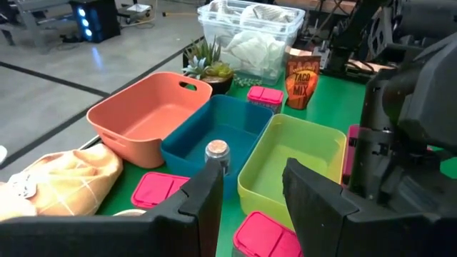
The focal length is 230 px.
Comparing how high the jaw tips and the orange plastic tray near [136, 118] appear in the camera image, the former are lower.
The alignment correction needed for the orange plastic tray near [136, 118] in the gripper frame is 21 cm to the left and 8 cm down.
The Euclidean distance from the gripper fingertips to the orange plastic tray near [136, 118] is 43 cm.
